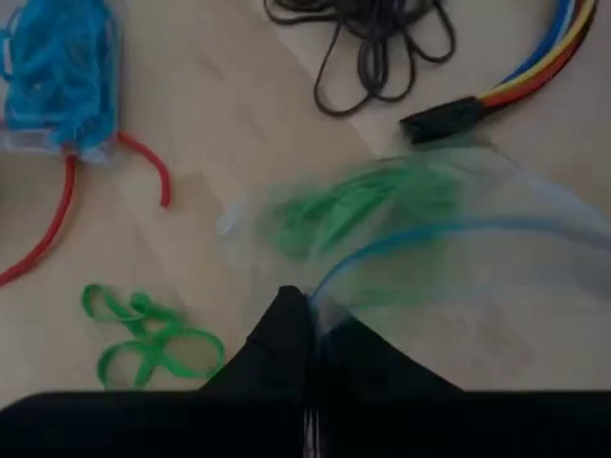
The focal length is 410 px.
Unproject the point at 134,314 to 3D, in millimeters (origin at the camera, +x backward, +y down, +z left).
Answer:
(-206, 44, 89)

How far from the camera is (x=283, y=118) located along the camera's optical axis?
237 mm

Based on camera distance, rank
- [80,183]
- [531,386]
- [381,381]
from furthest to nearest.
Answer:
[80,183], [531,386], [381,381]

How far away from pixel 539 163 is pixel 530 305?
7.7 cm

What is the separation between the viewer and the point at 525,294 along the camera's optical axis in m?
0.208

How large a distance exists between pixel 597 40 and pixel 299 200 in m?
0.197

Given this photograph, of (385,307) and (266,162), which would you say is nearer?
(385,307)

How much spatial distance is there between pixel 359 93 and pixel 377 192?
0.221 ft

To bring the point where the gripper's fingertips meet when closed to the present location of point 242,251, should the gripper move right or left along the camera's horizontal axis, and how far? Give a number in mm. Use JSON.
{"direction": "left", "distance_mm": 34}

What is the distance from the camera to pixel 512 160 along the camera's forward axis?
22.8 cm

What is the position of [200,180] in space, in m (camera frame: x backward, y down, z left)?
(-0.227, -0.027, 0.059)

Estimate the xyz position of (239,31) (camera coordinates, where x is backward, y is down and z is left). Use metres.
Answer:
(-0.255, -0.124, 0.041)

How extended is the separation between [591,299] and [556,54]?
0.131 meters

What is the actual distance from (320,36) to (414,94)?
0.224 ft

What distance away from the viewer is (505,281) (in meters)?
0.209

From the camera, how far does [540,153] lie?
0.756 feet

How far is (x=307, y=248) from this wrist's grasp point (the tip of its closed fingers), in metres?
0.100

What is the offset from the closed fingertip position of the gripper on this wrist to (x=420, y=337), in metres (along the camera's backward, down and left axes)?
(-0.091, 0.032, -0.054)

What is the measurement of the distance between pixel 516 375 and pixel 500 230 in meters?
0.069

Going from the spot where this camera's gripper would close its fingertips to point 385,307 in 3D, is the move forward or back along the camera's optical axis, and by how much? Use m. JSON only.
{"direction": "forward", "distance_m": 0.093}

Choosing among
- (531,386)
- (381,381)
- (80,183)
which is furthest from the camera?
(80,183)

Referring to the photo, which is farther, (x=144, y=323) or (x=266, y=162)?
(x=266, y=162)

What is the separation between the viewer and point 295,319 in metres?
0.084

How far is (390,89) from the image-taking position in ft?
0.795

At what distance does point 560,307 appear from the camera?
0.679 ft

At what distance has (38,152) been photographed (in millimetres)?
232
